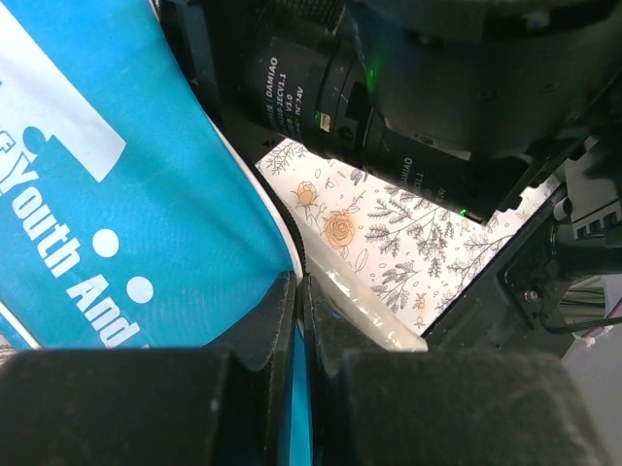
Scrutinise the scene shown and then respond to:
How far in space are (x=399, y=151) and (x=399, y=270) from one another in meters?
0.216

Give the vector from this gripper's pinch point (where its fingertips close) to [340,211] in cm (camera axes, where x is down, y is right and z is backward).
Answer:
(-3.8, 3.1, -16.0)

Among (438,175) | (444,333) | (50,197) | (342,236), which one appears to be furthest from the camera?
(444,333)

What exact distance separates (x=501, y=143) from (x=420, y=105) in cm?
2.0

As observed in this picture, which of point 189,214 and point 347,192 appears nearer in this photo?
point 189,214

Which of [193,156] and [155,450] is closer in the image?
[155,450]

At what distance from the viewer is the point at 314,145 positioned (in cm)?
14.1

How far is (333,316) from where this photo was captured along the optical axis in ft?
0.330

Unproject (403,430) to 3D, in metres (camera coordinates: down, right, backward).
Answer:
(0.016, 0.008, -0.030)

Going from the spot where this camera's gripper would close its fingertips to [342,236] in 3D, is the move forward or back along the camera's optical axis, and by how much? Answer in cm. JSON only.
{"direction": "forward", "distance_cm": 15.7}

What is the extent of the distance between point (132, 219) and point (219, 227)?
0.032 metres

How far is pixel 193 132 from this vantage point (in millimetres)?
137

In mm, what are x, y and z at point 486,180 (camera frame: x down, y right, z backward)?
(-17, 54, -112)

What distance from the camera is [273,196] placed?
14.0cm

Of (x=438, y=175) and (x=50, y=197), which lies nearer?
(x=438, y=175)

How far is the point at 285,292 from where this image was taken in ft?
0.397

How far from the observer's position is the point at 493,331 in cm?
35.8

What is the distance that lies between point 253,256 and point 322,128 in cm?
5.2

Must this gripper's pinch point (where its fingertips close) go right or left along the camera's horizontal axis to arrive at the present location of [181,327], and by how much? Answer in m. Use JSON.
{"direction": "left", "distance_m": 0.046}

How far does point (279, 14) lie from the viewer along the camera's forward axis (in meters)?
0.131

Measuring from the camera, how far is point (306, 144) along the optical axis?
14.4 cm

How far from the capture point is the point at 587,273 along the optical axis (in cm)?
38.4

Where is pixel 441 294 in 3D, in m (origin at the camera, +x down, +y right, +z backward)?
(0.052, 0.123, -0.338)

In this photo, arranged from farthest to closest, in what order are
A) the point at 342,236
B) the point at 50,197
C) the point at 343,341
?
the point at 342,236
the point at 50,197
the point at 343,341

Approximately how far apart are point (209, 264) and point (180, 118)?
0.054 m

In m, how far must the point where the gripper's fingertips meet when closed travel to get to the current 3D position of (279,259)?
0.015
